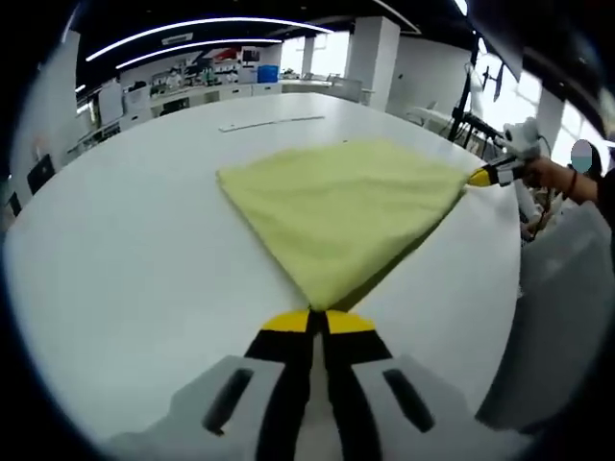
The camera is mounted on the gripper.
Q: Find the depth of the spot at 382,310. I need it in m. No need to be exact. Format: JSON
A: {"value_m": 0.13}
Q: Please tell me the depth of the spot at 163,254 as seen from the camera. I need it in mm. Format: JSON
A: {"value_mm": 150}
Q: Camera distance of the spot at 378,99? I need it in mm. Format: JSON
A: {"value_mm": 3513}
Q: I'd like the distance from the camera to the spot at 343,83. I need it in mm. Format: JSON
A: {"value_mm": 2353}
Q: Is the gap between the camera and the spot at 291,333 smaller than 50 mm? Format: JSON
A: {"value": false}
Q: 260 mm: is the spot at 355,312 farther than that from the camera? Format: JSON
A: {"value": false}
